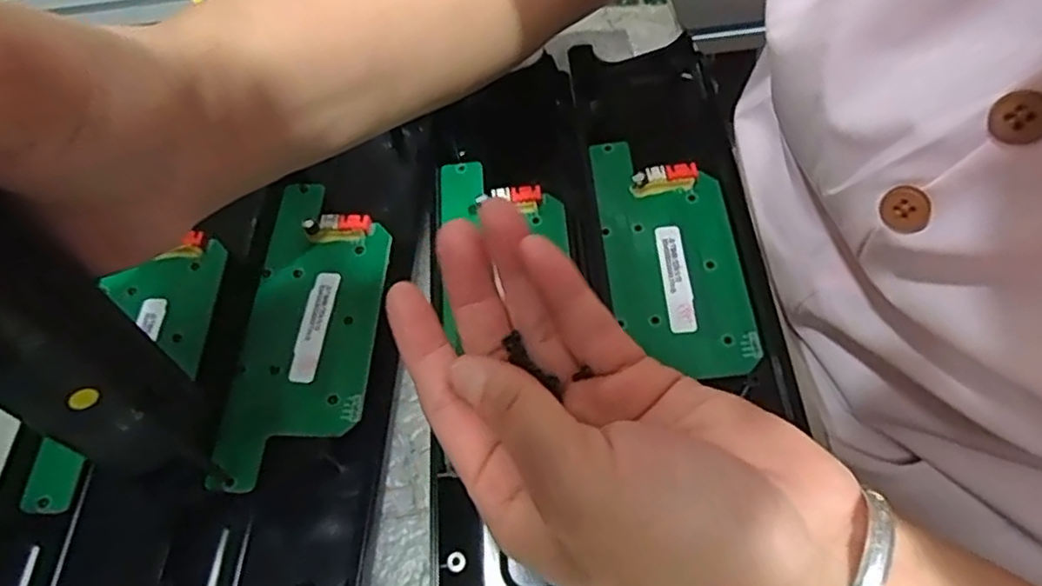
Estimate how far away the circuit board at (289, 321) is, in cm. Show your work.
Endpoints: (323, 185), (239, 494)
Actual size: about 13.1 cm
Size in pixels = sqrt((323 - 239)^2 + (494 - 185)^2) = 320 px
Focal length: about 670 px
Distance from the camera = focal length * actual size / size in pixels = 670 * 13.1 / 320 = 27.4 cm
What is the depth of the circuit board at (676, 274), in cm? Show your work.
Endpoints: (626, 143), (685, 373)
Actual size: about 9.9 cm
Size in pixels = sqrt((685 - 626)^2 + (373 - 143)^2) = 237 px
Distance from the camera = focal length * actual size / size in pixels = 670 * 9.9 / 237 = 28.0 cm
